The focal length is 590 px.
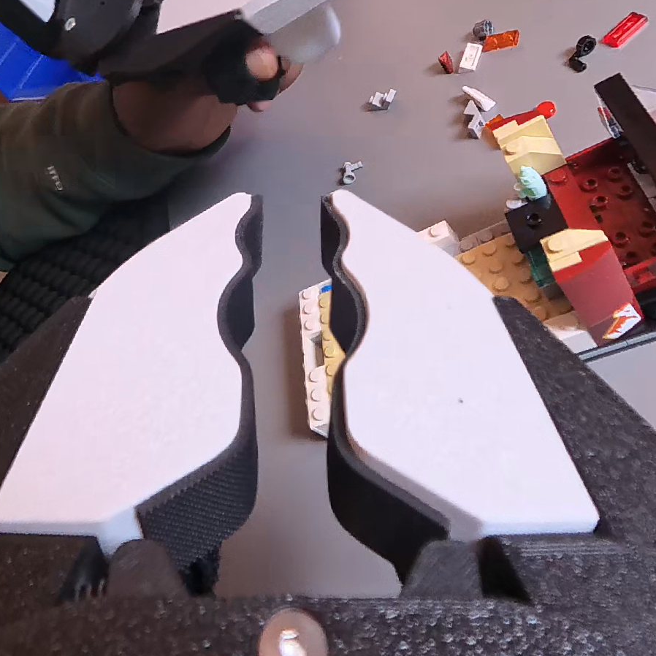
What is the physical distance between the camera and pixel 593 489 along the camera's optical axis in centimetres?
7.2

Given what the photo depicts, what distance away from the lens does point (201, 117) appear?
296 millimetres

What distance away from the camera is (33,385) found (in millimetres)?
79

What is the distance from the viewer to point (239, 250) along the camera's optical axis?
0.342 feet

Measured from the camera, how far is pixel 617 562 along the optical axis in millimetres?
66

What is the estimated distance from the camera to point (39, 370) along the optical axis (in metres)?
0.081

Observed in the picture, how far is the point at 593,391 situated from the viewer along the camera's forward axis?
0.083 meters

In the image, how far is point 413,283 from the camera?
3.91 inches

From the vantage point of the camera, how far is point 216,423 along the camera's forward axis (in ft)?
0.249

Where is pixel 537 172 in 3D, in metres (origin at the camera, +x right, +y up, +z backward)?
(0.068, 0.054, -0.192)
